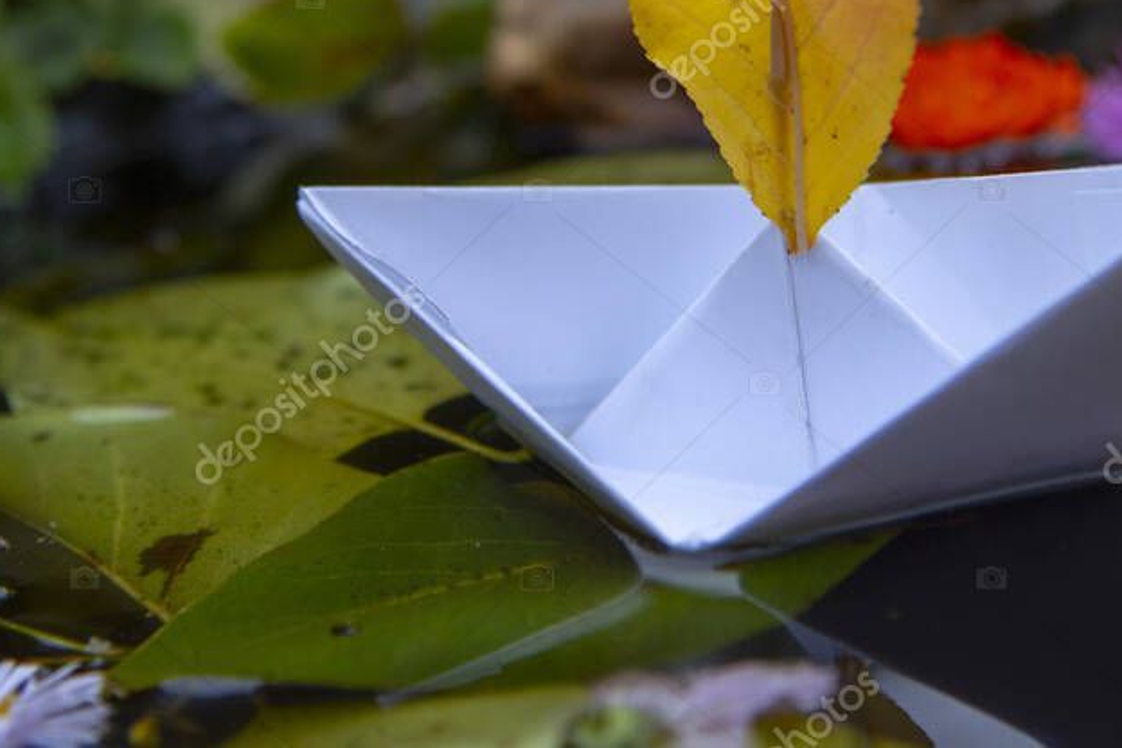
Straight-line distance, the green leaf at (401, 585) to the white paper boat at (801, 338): 0.070m.
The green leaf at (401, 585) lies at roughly 0.399m from the camera.
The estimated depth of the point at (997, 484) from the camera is 0.405m.
